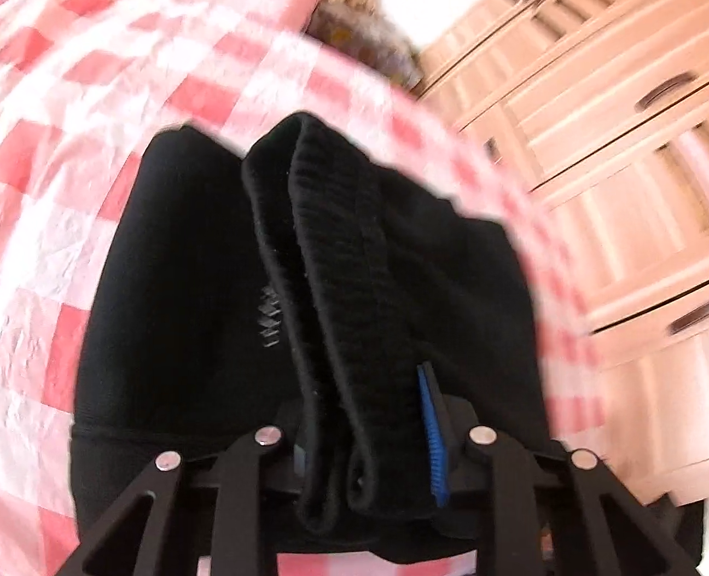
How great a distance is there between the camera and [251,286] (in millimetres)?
167

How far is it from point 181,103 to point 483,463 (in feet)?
0.947

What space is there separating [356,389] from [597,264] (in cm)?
71.0

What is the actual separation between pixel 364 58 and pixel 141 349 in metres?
1.462

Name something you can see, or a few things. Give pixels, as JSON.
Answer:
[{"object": "black pants", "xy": [407, 268]}, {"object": "red-checked bedsheet", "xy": [24, 236]}]

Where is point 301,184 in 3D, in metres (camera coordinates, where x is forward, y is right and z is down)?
(0.113, -0.019, -0.036)

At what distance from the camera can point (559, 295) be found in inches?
19.68

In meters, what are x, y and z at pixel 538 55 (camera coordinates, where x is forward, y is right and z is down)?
(0.807, 0.591, -0.783)

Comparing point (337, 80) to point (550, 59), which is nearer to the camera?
point (337, 80)

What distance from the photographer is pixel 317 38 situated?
1.109m

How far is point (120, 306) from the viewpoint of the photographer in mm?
124

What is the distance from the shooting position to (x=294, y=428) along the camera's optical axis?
8.7cm

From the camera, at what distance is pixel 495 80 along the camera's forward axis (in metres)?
0.964

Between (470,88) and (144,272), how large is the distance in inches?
52.06

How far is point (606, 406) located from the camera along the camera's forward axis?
491 millimetres

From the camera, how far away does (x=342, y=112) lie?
0.322m

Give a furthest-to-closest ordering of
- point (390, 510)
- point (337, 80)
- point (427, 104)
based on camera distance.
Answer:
point (427, 104)
point (337, 80)
point (390, 510)

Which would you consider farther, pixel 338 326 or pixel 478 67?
pixel 478 67
